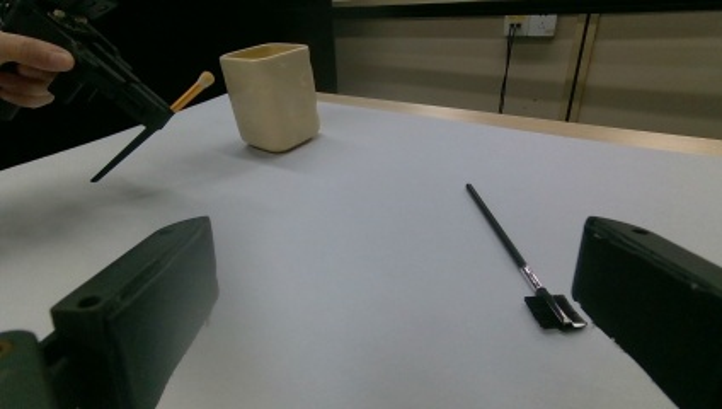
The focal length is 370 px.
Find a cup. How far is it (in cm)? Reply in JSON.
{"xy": [271, 96], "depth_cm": 40.2}
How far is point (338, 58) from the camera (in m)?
1.76
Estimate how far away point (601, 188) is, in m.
0.31
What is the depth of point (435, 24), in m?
1.45
